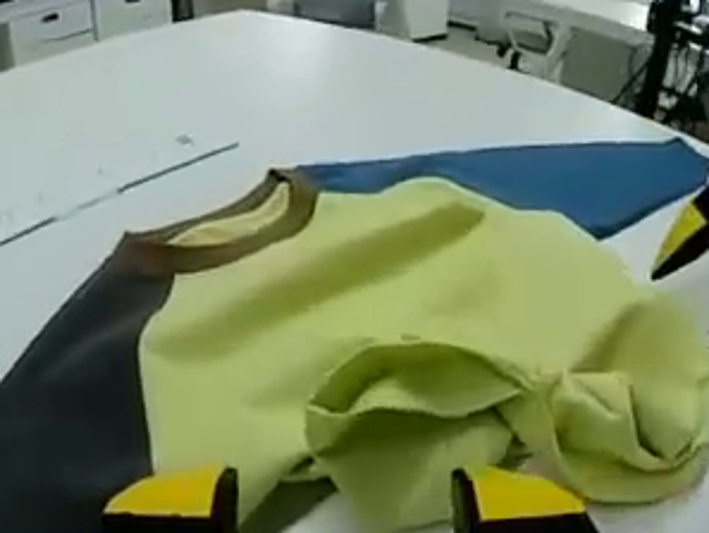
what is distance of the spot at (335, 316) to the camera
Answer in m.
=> ~0.238 m.
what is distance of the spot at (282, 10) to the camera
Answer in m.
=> ~2.411 m.
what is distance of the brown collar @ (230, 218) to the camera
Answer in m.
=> ~0.304 m.
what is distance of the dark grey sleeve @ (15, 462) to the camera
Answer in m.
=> ~0.160 m.
